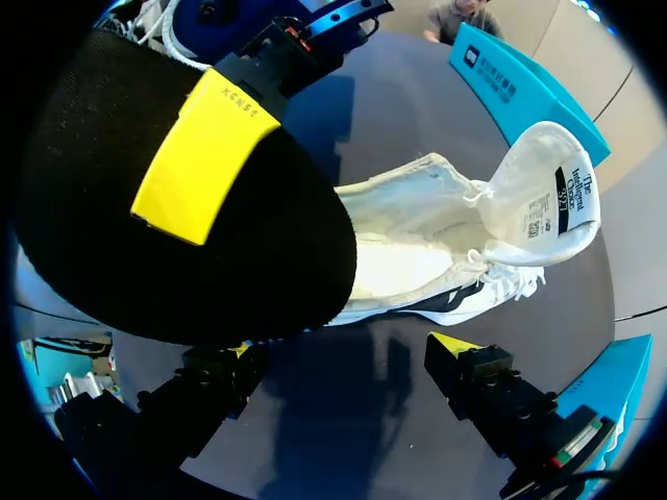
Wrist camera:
**Judging by depth only, is pixel (x=433, y=134) nearer to the viewer than pixel (x=433, y=390)? Format: JSON**
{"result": false}

**What distance separates pixel (x=440, y=185) from the camera? Measure in mm. Format: JSON**
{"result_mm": 113}

**I need the actual distance from pixel (x=421, y=344) to pixel (x=440, y=185), not the on-screen one. Measure in mm. Format: JSON**
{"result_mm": 142}

**What is the distance between the camera and pixel (x=499, y=121)? Measure in mm. Format: JSON**
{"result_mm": 277}

**From the camera, how far is pixel (x=389, y=382)? Measure in mm. Format: JSON**
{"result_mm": 173}

